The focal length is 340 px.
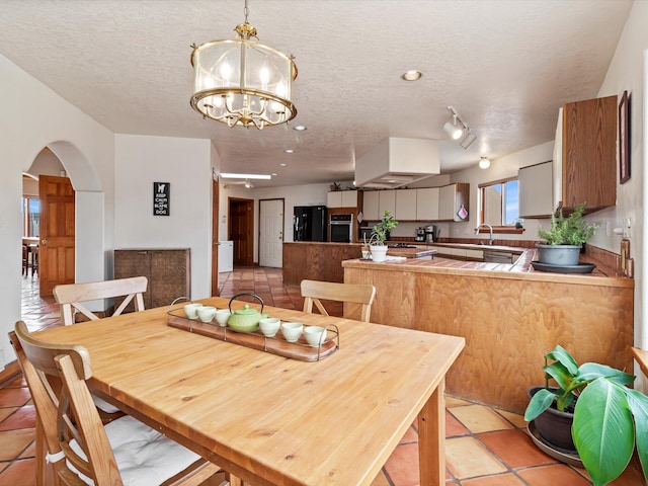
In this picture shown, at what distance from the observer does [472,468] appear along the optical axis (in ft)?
5.39

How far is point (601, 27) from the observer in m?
2.02

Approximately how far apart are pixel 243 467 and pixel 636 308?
204 cm

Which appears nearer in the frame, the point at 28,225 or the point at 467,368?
the point at 467,368

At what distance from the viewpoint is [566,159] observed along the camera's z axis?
6.88 ft

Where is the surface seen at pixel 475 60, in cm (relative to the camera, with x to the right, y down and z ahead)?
(106, -128, 242)

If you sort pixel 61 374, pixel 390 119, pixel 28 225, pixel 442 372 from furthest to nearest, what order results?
1. pixel 28 225
2. pixel 390 119
3. pixel 442 372
4. pixel 61 374

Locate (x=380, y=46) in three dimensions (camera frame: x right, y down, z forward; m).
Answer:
(0.37, -1.29, 2.26)

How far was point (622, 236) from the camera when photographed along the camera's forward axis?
2.04m

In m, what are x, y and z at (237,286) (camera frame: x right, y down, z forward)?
(-1.64, 0.82, 6.54)

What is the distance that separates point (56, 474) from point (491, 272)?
88.8 inches

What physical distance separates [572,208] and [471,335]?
1.07m

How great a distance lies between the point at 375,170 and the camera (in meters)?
5.00

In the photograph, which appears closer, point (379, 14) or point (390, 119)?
point (379, 14)

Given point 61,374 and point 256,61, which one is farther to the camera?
point 256,61

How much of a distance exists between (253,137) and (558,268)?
3.78 metres

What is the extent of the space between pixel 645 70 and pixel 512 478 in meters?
1.96

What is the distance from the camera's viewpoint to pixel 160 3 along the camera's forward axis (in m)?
1.86

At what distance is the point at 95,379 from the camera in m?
1.00

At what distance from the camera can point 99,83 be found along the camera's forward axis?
2918mm

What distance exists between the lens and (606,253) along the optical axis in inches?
96.5

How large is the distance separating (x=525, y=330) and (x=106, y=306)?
4.50 meters

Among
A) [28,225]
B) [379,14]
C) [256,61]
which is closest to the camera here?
[256,61]
